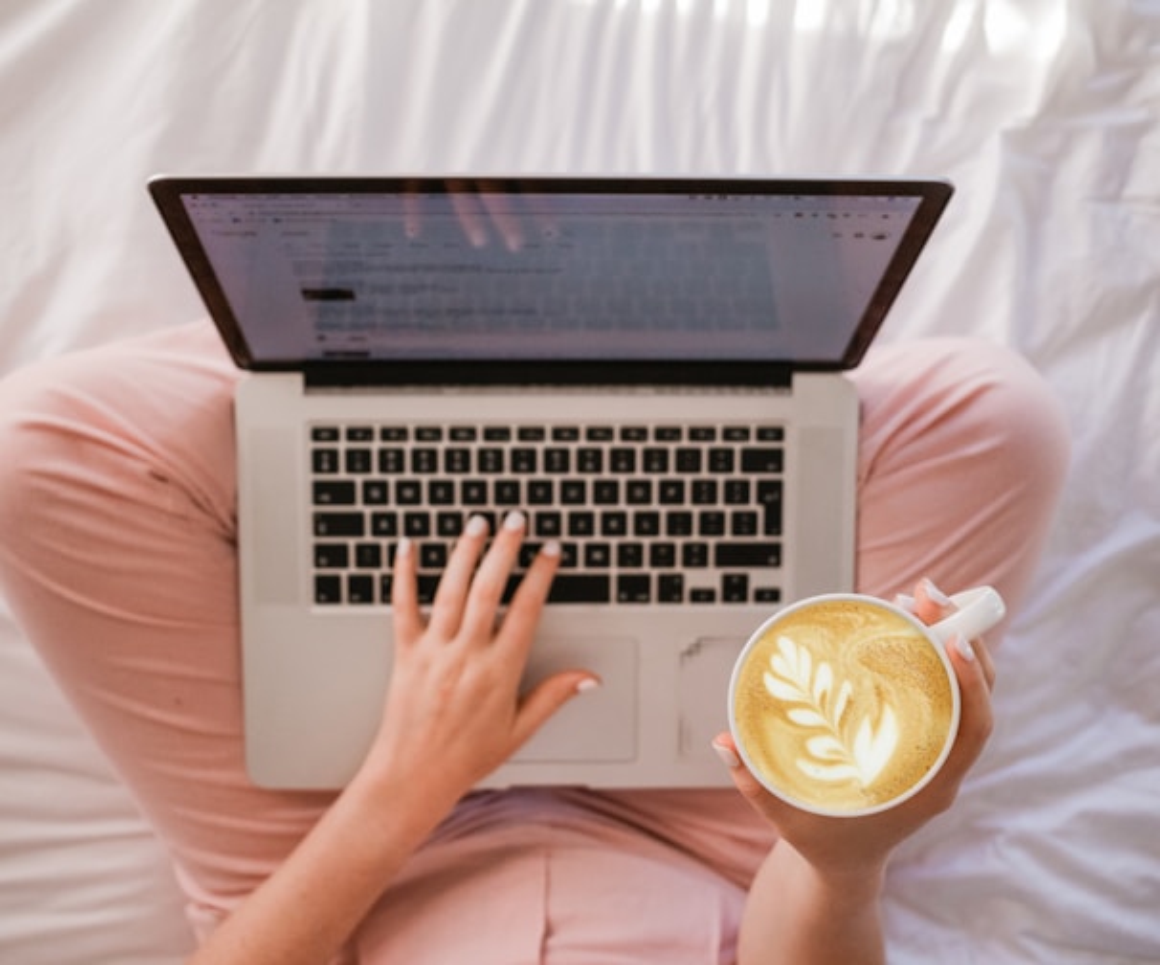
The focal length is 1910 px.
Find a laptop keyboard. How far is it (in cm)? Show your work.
Pixel: (565, 496)
Edge pixels: (312, 500), (780, 516)
Apparent size = √((780 − 312)² + (516 − 500)²) = 468 px
True size ≈ 26.6 cm
Depth = focal length × true size / apparent size = 1910 × 26.6 / 468 = 108.6 cm
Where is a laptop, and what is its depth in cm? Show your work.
Pixel: (546, 424)
Edge pixels: (242, 493), (862, 355)
Apparent size = √((862 − 242)² + (493 − 355)²) = 635 px
True size ≈ 36.0 cm
Depth = focal length × true size / apparent size = 1910 × 36.0 / 635 = 108.3 cm
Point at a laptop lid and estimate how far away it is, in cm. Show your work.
Pixel: (546, 274)
Edge pixels: (190, 269), (902, 274)
Apparent size = √((902 − 190)² + (274 − 269)²) = 712 px
True size ≈ 38.0 cm
Depth = focal length × true size / apparent size = 1910 × 38.0 / 712 = 101.9 cm
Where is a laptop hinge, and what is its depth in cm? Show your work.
Pixel: (548, 376)
Edge pixels: (303, 376), (789, 376)
Apparent size = 789 − 303 = 486 px
True size ≈ 27.6 cm
Depth = focal length × true size / apparent size = 1910 × 27.6 / 486 = 108.5 cm
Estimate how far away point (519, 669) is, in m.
1.084
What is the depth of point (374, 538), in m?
1.091
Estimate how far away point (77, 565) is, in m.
1.063
